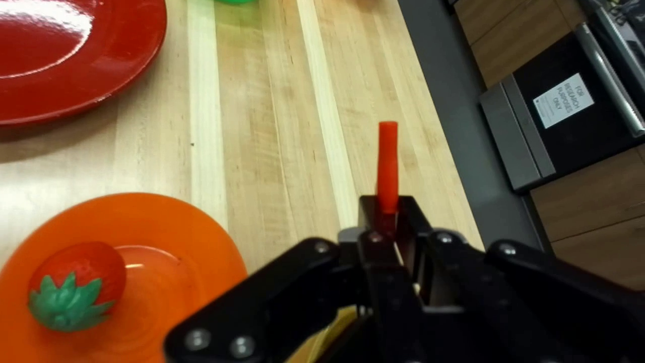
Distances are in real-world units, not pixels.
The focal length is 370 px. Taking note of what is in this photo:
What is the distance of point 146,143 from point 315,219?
0.477 feet

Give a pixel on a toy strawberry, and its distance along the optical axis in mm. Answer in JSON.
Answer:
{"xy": [101, 262], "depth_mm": 187}

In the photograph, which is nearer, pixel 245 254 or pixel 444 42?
pixel 245 254

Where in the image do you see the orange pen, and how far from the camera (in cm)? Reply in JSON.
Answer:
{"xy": [387, 166], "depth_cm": 16.6}

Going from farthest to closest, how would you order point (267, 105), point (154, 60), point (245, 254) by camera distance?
point (267, 105) > point (154, 60) > point (245, 254)

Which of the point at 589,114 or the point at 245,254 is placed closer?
the point at 245,254

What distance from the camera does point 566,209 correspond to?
182.4 centimetres

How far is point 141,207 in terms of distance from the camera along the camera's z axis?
0.696 feet

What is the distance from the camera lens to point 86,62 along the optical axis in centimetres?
26.4

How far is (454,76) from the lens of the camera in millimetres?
2348

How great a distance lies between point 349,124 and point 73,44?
0.814 ft

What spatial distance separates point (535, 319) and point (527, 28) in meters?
2.531

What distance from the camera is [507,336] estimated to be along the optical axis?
7.5cm

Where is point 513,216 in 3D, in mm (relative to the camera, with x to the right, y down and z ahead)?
(1018, 181, 1975)

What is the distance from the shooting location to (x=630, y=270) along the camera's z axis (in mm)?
1580

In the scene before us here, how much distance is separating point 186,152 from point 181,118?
0.101 ft

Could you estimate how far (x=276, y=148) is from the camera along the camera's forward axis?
1.090 ft

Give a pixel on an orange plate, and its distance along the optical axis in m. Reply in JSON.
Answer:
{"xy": [201, 241], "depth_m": 0.230}

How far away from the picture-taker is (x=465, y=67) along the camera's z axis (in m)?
2.480

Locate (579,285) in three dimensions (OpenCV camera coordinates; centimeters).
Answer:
(7.1, 2.8, 10.2)
